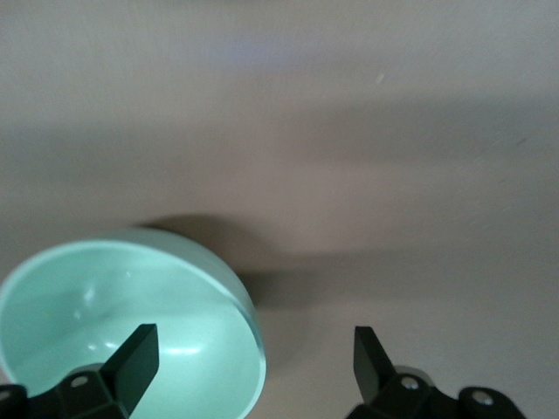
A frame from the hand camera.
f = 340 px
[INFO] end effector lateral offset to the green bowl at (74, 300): 11 centimeters to the left
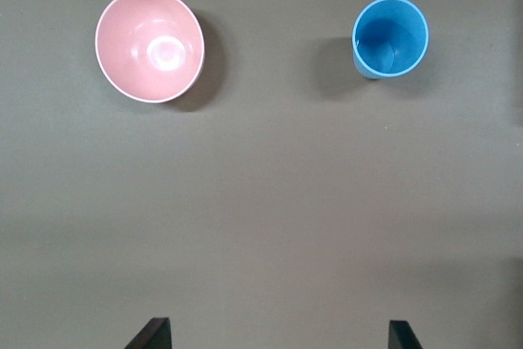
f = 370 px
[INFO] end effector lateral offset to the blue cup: 12 centimeters to the right
